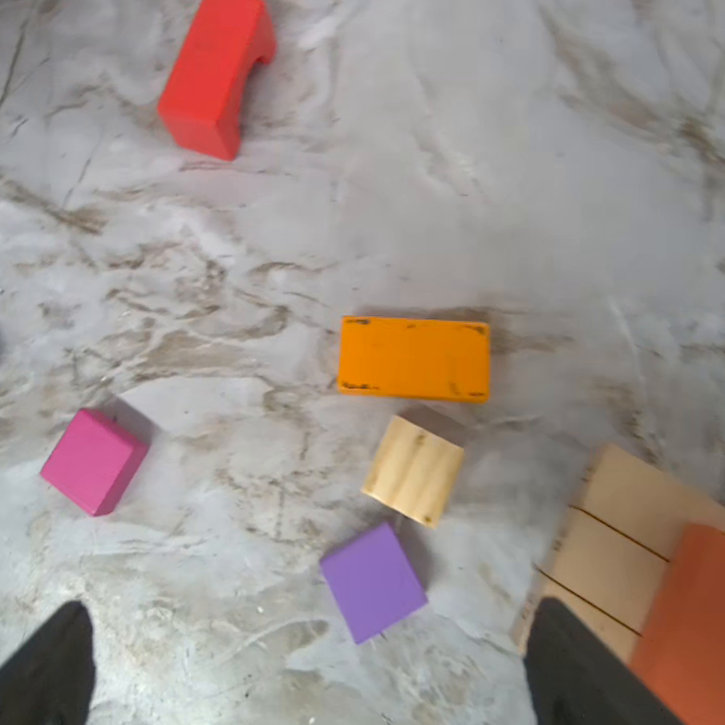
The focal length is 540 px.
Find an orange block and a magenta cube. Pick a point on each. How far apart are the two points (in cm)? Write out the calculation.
Orange block: pixel (400, 356), depth: about 21.2 cm
Magenta cube: pixel (91, 467), depth: about 21.7 cm
Difference across the image: about 13.0 cm
Depth difference = 21.7 - 21.2 = 0.5 cm
Straight-line distance = sqrt(difference across the image^2 + depth difference^2) = sqrt(13.0^2 + 0.5^2) = 13.0 cm
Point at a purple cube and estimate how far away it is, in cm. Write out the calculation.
Position in the image: (368, 573)
Opposite edges: (336, 601), (409, 563)
Span in pixels = sqrt((409 - 336)^2 + (601 - 563)^2) = 82 px
Real span: about 2.9 cm
Distance = focal length * real span / span in pixels = 540 * 2.9 / 82 = 19.1 cm
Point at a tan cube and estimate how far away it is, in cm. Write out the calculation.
Position in the image: (416, 467)
Opposite edges: (377, 454), (451, 488)
Span in pixels = sqrt((451 - 377)^2 + (488 - 454)^2) = 81 px
Real span: about 2.9 cm
Distance = focal length * real span / span in pixels = 540 * 2.9 / 81 = 19.3 cm
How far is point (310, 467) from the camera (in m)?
0.221
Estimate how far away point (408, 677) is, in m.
0.200
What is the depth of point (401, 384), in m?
0.209
